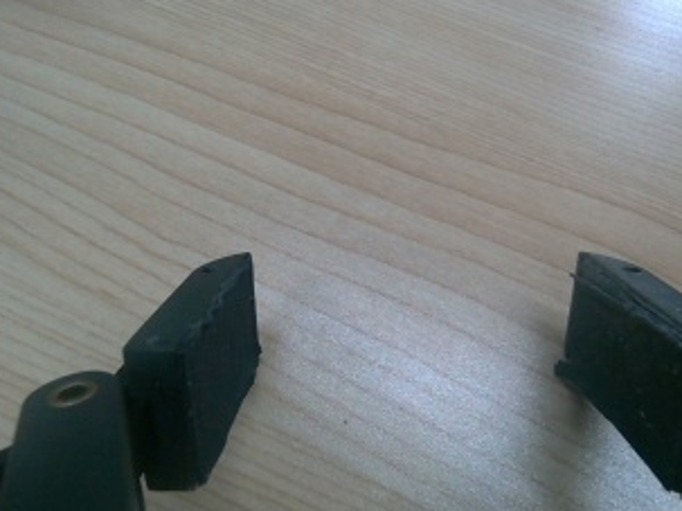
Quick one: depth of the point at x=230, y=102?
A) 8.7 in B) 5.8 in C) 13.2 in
B)
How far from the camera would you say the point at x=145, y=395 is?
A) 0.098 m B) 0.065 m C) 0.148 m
B)
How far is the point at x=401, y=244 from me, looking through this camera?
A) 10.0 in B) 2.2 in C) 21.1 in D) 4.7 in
D)
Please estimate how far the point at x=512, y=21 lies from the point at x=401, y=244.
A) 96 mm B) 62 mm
A)
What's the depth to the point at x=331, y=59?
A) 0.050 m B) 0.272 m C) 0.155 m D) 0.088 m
C)
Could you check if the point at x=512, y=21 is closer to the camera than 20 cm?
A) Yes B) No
A)
